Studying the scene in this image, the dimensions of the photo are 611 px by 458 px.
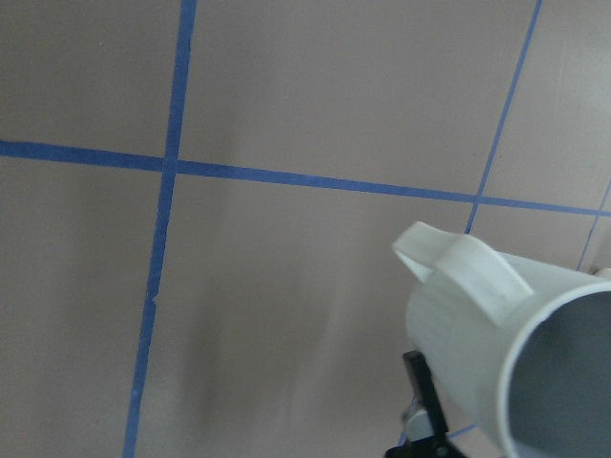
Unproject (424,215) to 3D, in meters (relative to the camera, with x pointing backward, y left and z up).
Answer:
(-0.499, -0.133, 0.018)

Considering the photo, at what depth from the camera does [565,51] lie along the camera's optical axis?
0.562 meters

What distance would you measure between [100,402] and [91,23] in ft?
0.871

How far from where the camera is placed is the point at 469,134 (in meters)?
0.498

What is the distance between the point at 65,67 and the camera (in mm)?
256

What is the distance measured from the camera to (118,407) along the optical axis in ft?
1.141

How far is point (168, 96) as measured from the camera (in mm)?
295

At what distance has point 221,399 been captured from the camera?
16.08 inches

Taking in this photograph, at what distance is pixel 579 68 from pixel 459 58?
259 millimetres

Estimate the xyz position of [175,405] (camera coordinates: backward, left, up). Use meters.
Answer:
(-0.379, 0.112, -0.148)

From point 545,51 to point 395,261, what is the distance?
0.318m

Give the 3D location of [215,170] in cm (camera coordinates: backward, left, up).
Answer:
(-33.2, 6.8, 4.6)

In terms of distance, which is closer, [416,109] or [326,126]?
[326,126]

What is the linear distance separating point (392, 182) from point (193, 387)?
0.889ft

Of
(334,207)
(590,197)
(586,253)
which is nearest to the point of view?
(334,207)

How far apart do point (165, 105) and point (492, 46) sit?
361mm

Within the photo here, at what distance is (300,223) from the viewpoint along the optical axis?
15.61 inches

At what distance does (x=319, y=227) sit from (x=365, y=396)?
250 mm

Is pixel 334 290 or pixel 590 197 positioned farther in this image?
pixel 590 197

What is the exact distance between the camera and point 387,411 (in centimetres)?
58.5

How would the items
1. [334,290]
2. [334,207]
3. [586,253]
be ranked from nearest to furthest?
[334,207]
[334,290]
[586,253]

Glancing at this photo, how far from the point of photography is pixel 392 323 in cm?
53.0

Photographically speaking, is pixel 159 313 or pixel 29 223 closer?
pixel 29 223
